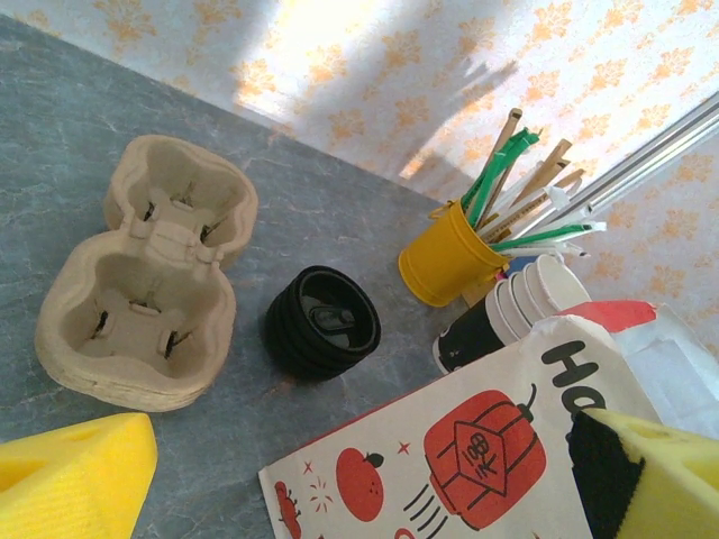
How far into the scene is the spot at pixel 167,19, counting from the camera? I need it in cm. ~47.2 centimeters.
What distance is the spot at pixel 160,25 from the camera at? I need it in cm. ~47.5 centimeters.
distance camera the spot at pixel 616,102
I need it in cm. ~66.7 centimeters.
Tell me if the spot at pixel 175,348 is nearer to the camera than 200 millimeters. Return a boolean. False
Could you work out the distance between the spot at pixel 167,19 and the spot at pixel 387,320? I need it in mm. ~405 millimeters.
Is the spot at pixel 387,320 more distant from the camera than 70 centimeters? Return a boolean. False
